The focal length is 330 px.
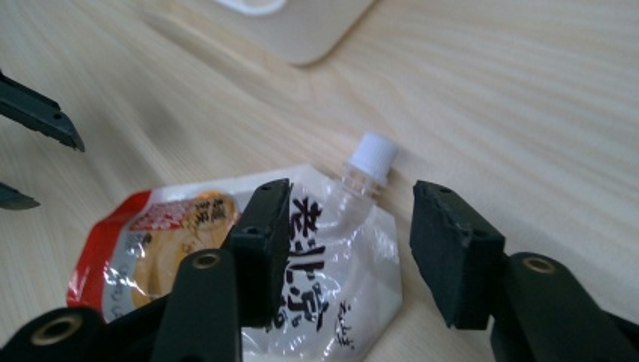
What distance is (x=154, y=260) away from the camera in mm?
158

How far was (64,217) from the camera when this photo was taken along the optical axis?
22.7cm

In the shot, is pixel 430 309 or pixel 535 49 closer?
pixel 430 309

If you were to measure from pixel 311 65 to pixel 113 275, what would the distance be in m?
0.16

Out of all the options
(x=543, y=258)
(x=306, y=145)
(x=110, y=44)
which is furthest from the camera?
(x=110, y=44)

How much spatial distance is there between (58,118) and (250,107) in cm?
9.9

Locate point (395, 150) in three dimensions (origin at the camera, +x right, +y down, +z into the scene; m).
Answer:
(0.034, -0.013, 0.144)

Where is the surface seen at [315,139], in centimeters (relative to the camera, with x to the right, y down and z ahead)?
(-0.2, -2.3, 18.2)

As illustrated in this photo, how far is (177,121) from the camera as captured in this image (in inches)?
8.88

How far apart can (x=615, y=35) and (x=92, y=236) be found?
10.84 inches

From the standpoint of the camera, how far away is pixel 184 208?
0.570ft

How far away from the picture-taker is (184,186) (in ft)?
0.65

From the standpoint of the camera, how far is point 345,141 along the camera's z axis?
0.17 m

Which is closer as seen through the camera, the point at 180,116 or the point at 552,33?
the point at 552,33

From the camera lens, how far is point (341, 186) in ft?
0.48

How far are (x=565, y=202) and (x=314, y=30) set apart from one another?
0.14 metres

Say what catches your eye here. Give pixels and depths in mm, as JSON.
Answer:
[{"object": "white cap", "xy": [374, 157], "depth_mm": 141}]

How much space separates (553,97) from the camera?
0.485 feet
